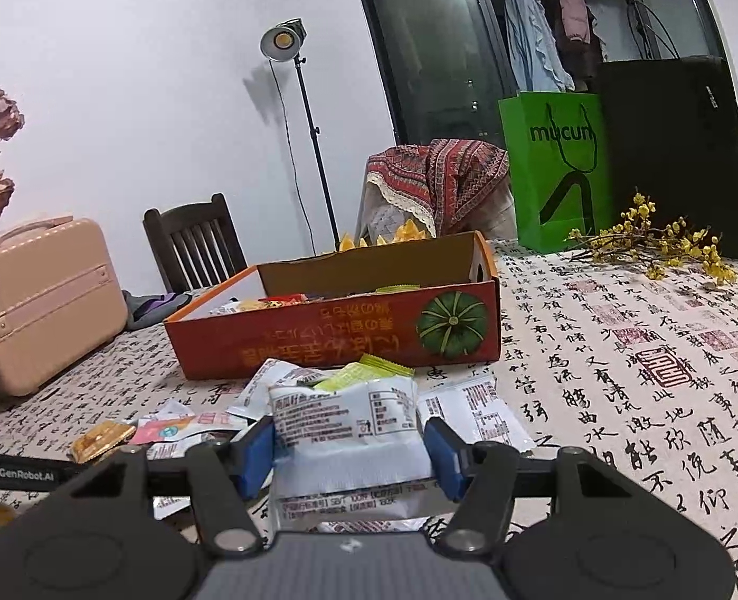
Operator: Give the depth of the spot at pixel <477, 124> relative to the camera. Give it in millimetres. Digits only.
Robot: 1941
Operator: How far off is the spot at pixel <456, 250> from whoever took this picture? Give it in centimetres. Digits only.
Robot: 51
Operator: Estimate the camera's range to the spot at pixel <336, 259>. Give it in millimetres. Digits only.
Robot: 547
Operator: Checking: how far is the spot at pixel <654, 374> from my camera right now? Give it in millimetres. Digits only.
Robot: 239
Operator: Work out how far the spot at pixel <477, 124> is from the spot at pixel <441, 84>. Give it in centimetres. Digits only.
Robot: 30
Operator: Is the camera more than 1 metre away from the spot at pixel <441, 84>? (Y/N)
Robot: Y
